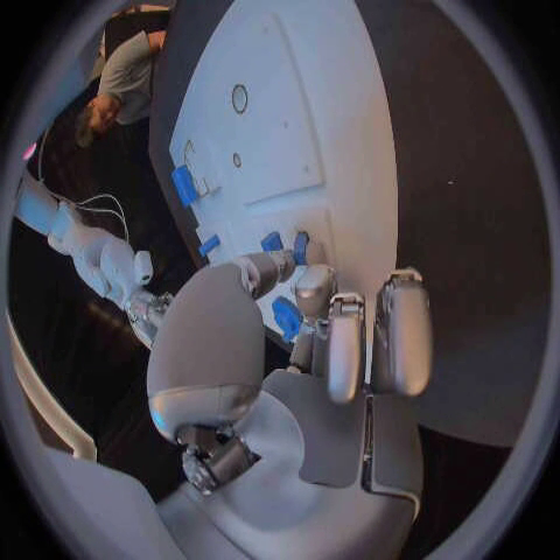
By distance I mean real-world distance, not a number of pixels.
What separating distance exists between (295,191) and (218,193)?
0.14m

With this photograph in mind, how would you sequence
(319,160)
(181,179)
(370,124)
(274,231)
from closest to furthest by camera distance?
(370,124) → (319,160) → (274,231) → (181,179)

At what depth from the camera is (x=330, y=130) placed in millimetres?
82

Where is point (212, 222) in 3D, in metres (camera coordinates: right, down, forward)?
(-0.130, -0.087, 0.271)

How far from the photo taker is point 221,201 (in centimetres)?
21.4

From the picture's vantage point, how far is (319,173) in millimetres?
102

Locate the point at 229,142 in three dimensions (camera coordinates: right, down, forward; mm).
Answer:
(-56, -116, 137)

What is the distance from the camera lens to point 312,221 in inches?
5.17

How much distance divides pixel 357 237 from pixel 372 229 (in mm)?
14

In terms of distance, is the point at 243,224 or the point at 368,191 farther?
the point at 243,224

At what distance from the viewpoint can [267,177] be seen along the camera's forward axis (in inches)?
5.23

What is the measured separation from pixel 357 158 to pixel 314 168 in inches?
1.24

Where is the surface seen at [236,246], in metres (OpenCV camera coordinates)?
(-0.077, -0.045, 0.254)

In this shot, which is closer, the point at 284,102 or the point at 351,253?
the point at 284,102

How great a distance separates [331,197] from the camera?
4.29 inches

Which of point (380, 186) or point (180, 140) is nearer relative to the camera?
point (380, 186)

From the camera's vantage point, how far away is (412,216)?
0.08 meters

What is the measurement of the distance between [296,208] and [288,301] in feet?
0.42

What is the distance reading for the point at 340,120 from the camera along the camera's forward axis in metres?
0.08

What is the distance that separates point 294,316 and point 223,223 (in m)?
0.17

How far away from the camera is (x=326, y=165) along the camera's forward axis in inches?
3.85

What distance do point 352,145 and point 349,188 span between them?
2.4 centimetres

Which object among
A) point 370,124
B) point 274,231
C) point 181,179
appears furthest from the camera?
point 181,179
